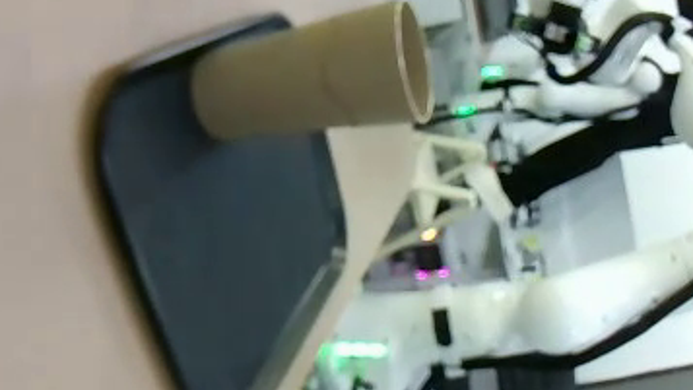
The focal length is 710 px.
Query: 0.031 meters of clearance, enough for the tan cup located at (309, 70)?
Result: no
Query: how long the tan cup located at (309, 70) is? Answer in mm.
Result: Maybe 173 millimeters.
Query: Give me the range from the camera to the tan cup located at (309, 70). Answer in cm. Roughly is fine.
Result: Around 46 centimeters.
